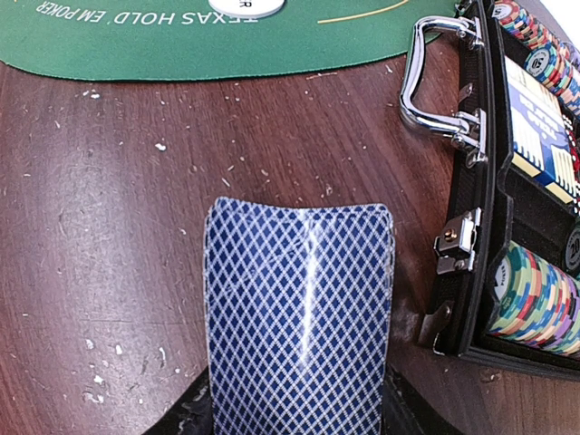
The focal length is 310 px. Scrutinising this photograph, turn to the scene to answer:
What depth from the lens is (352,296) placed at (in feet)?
0.276

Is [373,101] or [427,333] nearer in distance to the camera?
[427,333]

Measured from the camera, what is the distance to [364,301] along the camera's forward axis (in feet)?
0.275

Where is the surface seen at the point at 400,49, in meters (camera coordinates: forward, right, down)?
(0.165, 0.066, -0.103)

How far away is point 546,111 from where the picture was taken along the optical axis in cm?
14.9

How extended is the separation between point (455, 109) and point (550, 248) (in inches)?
4.21

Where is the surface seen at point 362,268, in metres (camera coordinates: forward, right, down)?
(0.086, 0.019, 0.015)

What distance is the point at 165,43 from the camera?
136 millimetres

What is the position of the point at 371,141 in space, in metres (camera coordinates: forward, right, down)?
(0.143, 0.037, -0.036)

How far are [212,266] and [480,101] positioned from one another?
0.497ft

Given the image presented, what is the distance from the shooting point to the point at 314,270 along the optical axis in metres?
0.086

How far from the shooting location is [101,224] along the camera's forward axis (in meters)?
0.111

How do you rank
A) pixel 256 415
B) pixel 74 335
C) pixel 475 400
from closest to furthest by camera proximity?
1. pixel 256 415
2. pixel 74 335
3. pixel 475 400

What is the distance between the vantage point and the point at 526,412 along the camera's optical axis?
12.1cm

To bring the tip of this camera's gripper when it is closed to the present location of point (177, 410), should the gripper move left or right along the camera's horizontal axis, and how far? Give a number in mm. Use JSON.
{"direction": "left", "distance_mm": 31}

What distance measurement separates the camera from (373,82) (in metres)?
0.155

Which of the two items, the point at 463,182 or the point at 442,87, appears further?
the point at 442,87

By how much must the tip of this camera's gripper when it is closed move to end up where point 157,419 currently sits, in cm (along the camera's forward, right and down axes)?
(0.3, -5.6, 2.6)

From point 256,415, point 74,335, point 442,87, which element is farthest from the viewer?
point 442,87

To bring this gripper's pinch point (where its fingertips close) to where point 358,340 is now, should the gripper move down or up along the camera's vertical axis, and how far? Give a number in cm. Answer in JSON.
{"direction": "up", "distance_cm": 1.9}

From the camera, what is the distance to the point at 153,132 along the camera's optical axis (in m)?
0.125

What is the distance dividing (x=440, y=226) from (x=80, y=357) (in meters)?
0.172

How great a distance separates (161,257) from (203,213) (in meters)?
0.025

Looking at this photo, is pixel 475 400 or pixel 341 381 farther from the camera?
pixel 475 400

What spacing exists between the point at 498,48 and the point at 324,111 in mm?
118

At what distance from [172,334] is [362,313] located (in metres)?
0.072

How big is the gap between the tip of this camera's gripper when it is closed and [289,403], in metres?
0.015
